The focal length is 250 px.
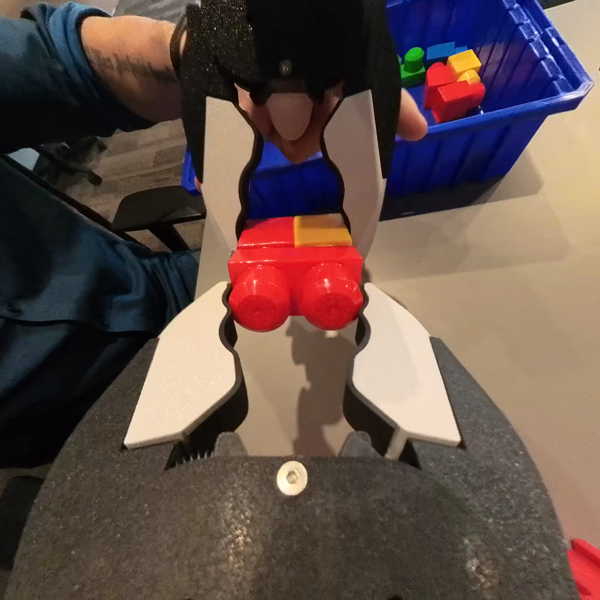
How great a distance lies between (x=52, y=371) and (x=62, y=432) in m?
0.12

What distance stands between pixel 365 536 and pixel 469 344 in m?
0.28

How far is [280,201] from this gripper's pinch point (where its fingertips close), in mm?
239

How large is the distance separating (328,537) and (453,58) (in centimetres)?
54.6

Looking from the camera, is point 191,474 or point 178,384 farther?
point 178,384

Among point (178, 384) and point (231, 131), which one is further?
point (231, 131)

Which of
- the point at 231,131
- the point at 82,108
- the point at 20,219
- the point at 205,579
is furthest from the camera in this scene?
the point at 20,219

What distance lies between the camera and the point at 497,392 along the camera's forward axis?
9.74 inches

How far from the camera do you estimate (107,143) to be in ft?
6.87

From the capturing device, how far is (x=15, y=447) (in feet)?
1.16

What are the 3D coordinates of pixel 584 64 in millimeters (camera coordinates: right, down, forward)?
(396, -328, 350)

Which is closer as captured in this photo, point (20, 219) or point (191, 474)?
point (191, 474)

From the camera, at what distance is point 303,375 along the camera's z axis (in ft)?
0.97

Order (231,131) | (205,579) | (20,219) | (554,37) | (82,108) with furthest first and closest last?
(20,219), (82,108), (554,37), (231,131), (205,579)

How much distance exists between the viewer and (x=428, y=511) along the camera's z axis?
0.04 meters

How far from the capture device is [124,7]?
3043mm

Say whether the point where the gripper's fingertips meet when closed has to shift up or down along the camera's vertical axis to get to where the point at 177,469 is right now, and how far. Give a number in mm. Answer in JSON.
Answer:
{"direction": "down", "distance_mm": 42}

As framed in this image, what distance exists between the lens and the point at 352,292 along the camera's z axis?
0.11 meters

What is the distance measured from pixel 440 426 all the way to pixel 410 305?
253 millimetres

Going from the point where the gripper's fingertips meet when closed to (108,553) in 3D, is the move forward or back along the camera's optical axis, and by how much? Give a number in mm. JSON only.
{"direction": "back", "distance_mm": 103}

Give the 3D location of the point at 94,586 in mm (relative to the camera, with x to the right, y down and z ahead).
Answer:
(-31, 43, 38)

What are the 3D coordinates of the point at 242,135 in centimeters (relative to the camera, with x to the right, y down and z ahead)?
(-3.0, -8.5, 13.0)

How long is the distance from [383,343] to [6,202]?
1.578 feet

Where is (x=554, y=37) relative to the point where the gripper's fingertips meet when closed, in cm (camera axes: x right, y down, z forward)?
(25.5, -25.3, 10.6)

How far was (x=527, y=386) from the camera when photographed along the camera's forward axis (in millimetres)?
243

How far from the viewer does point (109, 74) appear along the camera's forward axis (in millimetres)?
277

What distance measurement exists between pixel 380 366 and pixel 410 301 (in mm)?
243
